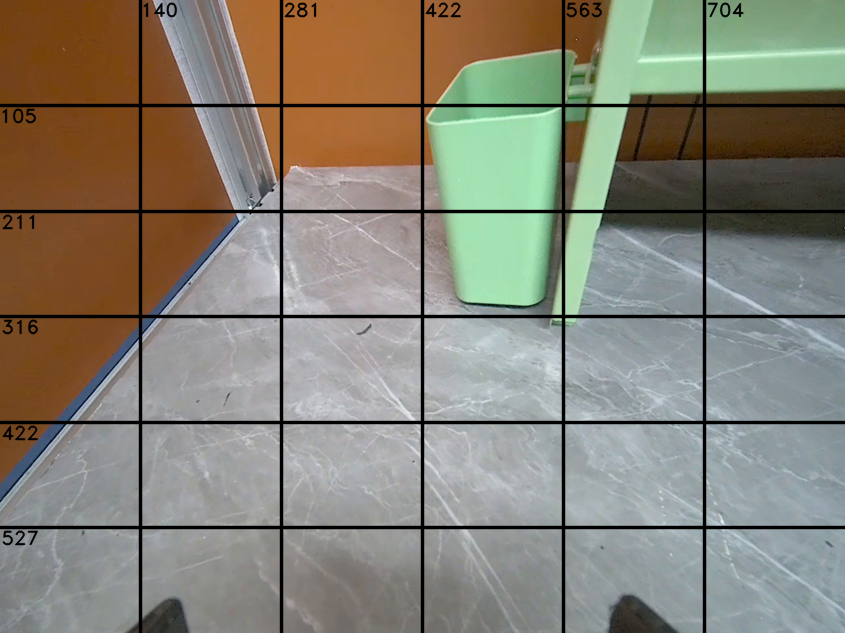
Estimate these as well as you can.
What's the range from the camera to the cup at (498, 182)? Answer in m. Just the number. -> 0.203
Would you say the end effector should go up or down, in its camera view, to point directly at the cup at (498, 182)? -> up
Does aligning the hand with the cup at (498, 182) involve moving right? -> yep
